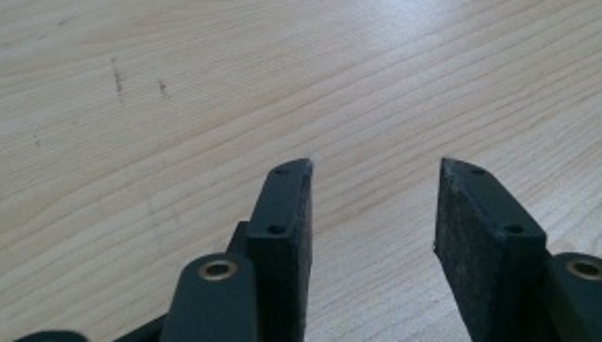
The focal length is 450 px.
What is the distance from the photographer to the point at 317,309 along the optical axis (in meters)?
0.15

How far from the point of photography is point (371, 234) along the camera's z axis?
0.552 feet

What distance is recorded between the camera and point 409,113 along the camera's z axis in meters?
0.20

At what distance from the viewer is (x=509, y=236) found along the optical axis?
0.233 ft

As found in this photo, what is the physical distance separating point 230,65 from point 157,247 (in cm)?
10.4

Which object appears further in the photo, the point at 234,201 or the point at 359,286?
the point at 234,201

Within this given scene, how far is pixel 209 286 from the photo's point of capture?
0.07m

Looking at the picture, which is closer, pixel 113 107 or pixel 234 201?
pixel 234 201

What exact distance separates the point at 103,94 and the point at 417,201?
0.546ft

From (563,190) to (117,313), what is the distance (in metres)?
0.17

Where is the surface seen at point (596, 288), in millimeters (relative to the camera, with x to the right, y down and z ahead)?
(43, 17, 63)

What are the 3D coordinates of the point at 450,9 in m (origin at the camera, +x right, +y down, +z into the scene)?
(0.082, -0.089, 0.243)

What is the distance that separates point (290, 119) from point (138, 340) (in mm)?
150

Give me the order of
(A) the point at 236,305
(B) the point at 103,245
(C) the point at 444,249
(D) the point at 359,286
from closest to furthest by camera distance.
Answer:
1. (A) the point at 236,305
2. (C) the point at 444,249
3. (D) the point at 359,286
4. (B) the point at 103,245

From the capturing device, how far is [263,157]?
0.20m

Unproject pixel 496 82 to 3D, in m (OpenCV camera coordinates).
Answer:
(0.092, -0.041, 0.206)

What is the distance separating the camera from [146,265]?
0.17 meters

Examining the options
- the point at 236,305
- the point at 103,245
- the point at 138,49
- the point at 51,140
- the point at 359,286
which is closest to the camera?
the point at 236,305

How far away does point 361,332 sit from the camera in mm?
147

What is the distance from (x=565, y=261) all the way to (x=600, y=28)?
204mm

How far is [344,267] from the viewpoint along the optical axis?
0.16 m

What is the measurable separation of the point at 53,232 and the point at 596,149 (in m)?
0.22

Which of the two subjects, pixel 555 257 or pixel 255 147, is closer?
pixel 555 257
